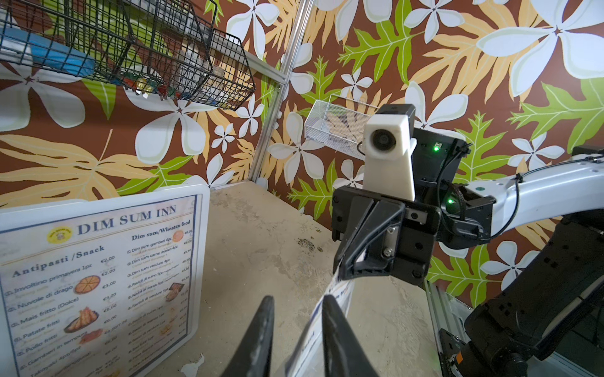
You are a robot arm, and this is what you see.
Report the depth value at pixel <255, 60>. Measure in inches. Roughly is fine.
~24 inches.
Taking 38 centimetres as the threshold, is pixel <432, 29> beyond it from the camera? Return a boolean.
True
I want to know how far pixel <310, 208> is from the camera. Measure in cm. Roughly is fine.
~85 centimetres.
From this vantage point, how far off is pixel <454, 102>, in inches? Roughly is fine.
~23 inches.
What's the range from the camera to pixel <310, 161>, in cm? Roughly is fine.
~82 centimetres.
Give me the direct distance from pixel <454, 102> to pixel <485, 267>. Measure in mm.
~471 millimetres.
